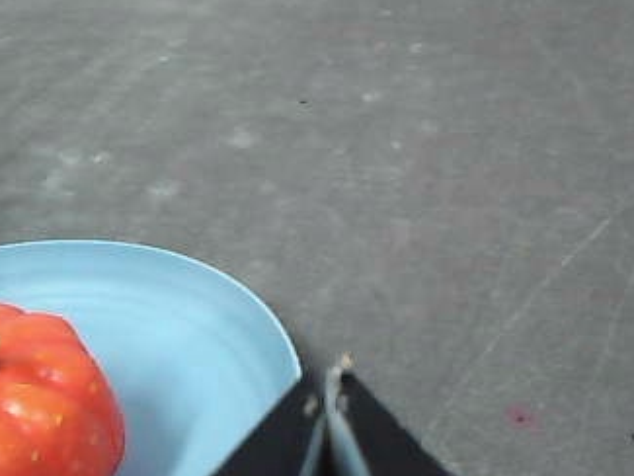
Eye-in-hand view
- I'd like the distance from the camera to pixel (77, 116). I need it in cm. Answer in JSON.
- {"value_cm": 51.6}
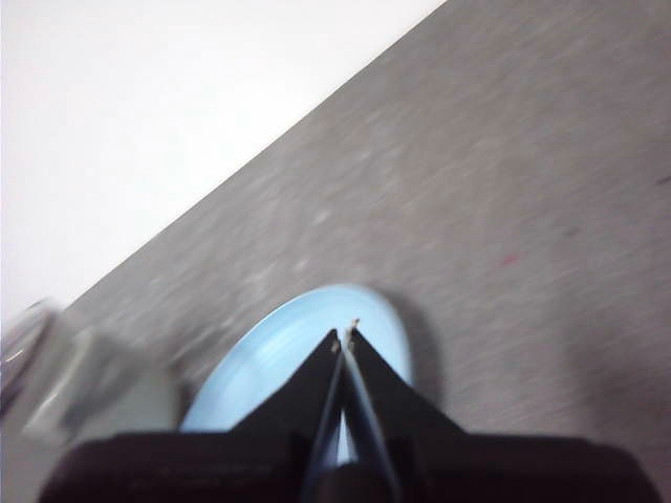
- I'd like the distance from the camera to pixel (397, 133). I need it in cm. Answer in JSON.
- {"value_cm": 49.6}
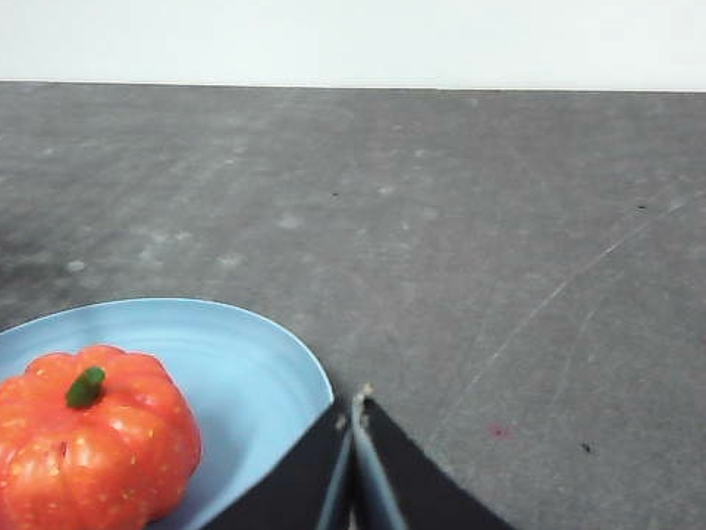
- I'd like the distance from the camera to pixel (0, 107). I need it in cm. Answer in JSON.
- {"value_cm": 75.5}
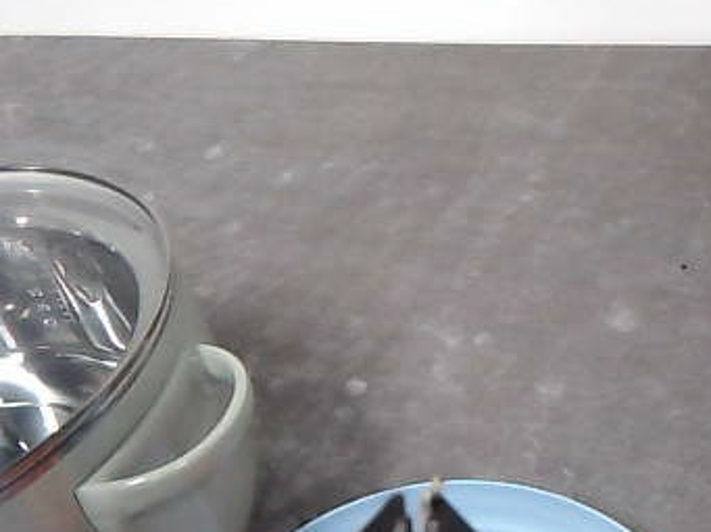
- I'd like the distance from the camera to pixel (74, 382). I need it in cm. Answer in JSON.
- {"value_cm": 45.4}
